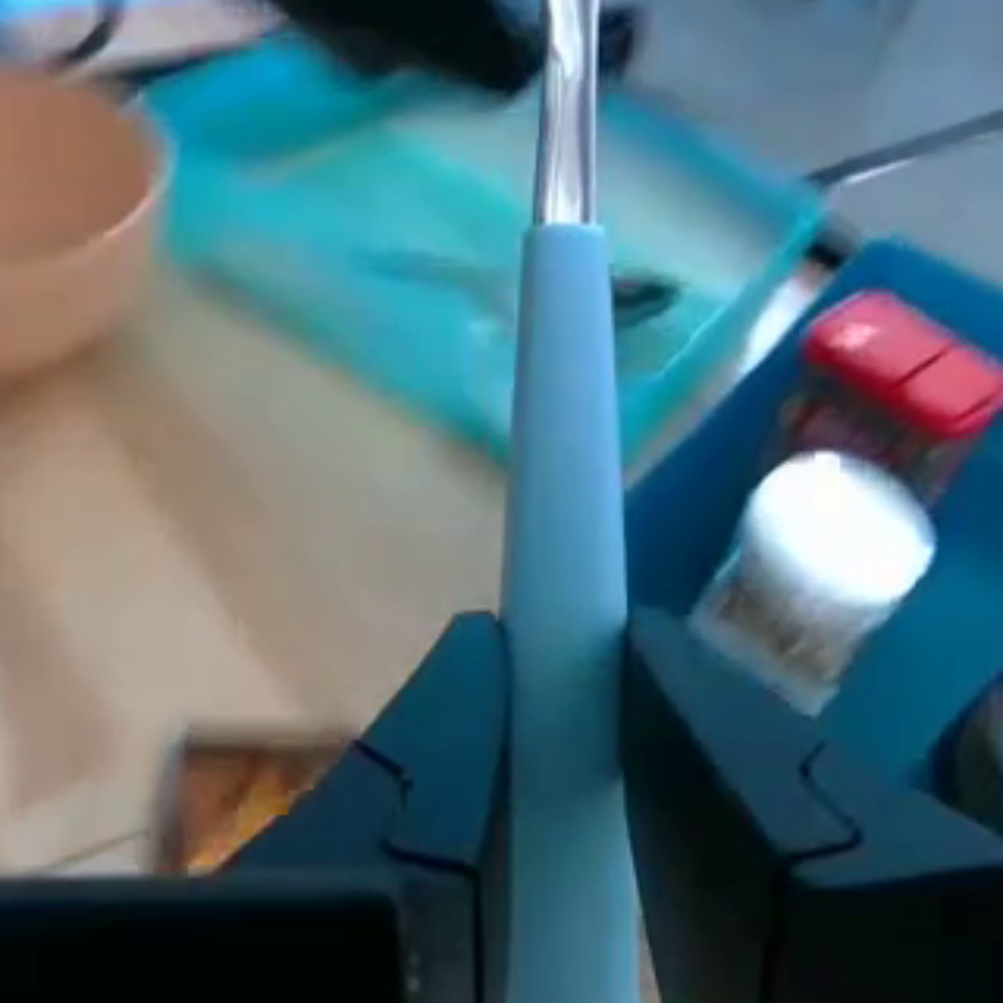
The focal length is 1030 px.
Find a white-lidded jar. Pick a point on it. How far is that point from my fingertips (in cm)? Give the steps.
Where the fingertips would meet: pixel (584, 666), depth ~ 10.9 cm
White-lidded jar: pixel (835, 546), depth ~ 24.9 cm
Forward = object depth - fingertip depth = 24.9 - 10.9 = 14.0 cm
Right of the fingertips ~ 7.5 cm
Down from the fingertips ~ -0.5 cm
Distance = sqrt(forward**2 + right**2 + down**2) = sqrt(14.0**2 + 7.5**2 + (-0.5)**2) = 15.9 cm
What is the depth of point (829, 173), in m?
2.378
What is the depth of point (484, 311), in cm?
45.7
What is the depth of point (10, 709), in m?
0.305
